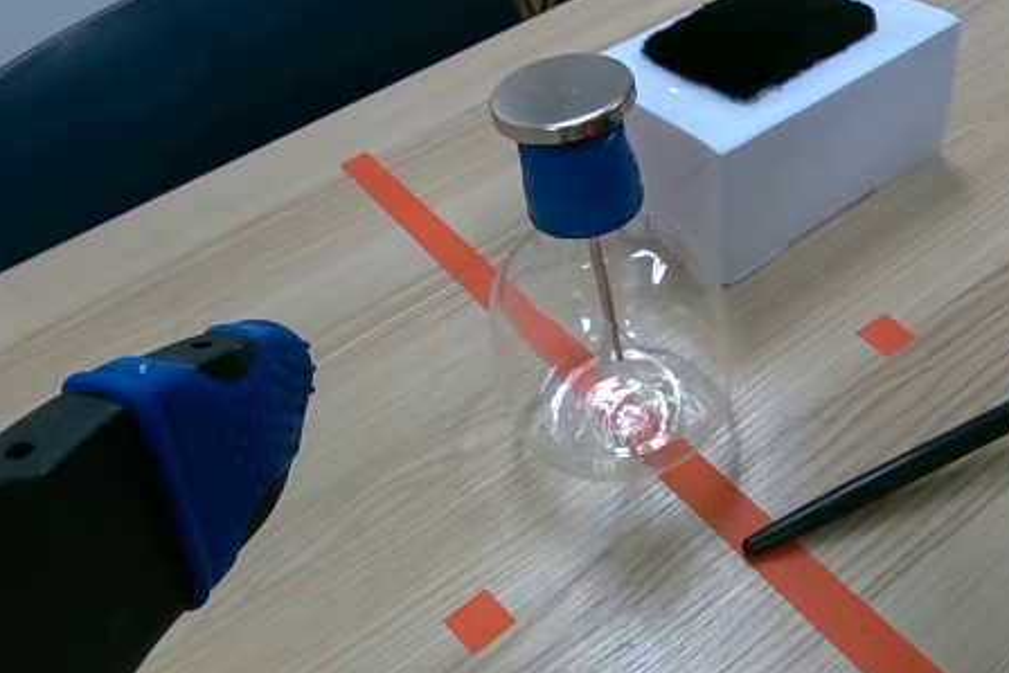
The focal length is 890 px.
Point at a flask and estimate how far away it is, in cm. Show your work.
Position in the image: (609, 331)
Edges: (583, 55), (621, 477)
Span in pixels = √((621 - 583)² + (477 - 55)²) = 424 px
Physical span ≈ 16.3 cm
Distance from the camera = focal length × physical span / span in pixels = 890 × 16.3 / 424 = 34.2 cm
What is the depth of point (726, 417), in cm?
37.9
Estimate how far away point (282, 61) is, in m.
0.63
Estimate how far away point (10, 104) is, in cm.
54.4
